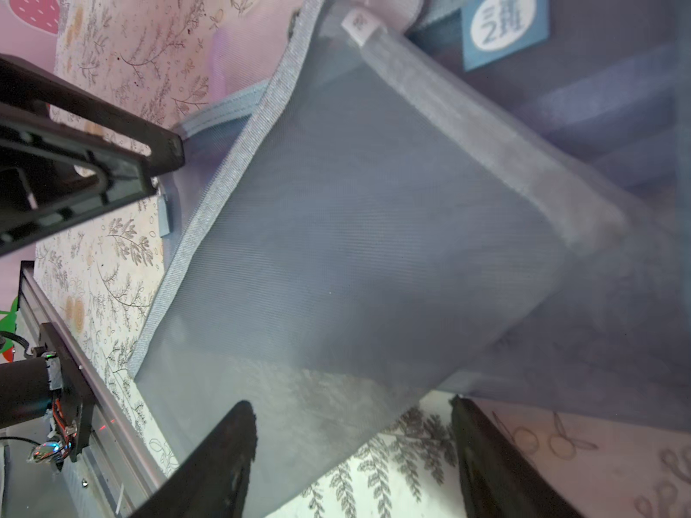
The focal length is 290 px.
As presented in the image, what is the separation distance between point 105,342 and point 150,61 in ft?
0.824

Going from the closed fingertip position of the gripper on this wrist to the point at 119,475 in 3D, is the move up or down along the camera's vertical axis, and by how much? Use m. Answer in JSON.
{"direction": "down", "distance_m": 0.129}

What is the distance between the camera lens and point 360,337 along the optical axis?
118 mm

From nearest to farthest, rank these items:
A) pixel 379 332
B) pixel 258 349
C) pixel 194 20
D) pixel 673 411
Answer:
pixel 673 411
pixel 379 332
pixel 258 349
pixel 194 20

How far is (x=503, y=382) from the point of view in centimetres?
9.4

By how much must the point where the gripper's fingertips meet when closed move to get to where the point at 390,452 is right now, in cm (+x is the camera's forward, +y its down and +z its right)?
(2.1, 2.3, 1.5)

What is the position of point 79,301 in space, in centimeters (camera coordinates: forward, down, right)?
(34.7, 4.6, -31.0)

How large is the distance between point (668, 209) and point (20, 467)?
79.3cm

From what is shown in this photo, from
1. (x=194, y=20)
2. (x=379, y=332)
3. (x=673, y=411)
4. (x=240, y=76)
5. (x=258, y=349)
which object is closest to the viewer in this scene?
(x=673, y=411)

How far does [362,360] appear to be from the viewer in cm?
11.9

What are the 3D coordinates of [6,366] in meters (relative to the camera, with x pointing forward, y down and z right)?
(0.319, 0.106, -0.359)

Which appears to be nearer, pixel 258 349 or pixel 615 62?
pixel 615 62

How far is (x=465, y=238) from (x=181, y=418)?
0.719ft

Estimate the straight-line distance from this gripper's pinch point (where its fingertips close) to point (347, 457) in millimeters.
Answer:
45

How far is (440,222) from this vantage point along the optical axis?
93 millimetres

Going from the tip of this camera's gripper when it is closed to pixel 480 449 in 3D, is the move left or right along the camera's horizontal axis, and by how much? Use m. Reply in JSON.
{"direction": "right", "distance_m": 0.033}

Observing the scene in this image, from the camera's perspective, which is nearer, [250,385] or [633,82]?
[633,82]

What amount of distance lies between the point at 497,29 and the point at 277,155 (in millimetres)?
91

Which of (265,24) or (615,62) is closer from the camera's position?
(615,62)

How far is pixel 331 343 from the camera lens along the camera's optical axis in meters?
0.126

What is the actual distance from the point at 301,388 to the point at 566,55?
0.151m

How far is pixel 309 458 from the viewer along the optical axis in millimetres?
139

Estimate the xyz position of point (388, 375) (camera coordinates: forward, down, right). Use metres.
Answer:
(0.114, 0.042, 0.017)

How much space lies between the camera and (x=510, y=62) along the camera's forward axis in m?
0.090

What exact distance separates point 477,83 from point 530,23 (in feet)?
0.068

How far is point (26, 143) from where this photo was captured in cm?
11.8

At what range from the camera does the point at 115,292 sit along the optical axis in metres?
0.285
